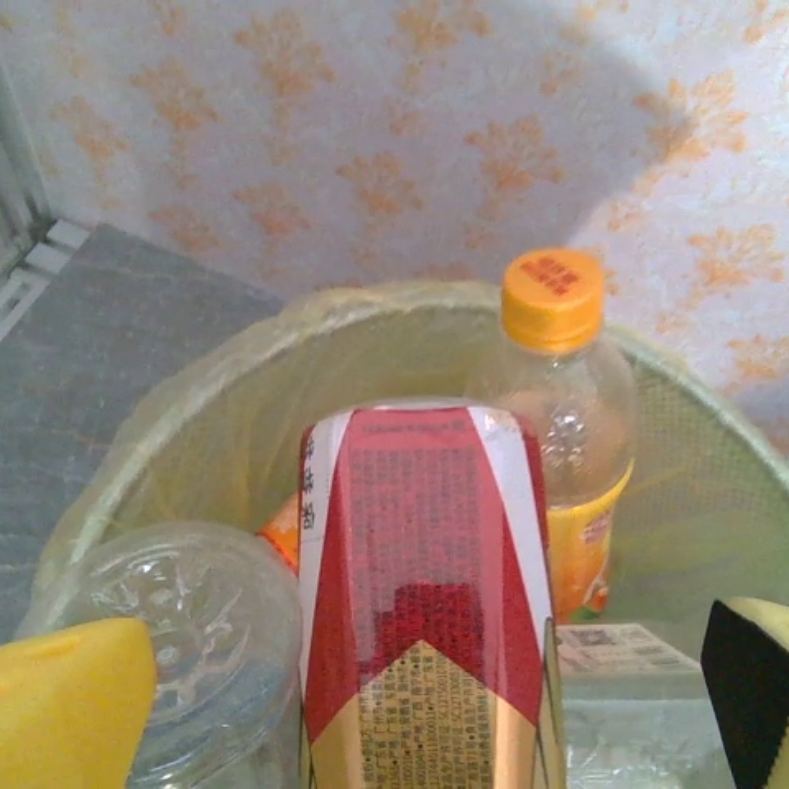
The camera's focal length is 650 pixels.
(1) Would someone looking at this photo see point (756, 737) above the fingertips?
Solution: No
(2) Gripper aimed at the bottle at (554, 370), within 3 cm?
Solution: No
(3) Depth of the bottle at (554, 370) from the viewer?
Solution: 20.3 cm
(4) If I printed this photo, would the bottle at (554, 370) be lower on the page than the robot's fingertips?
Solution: No
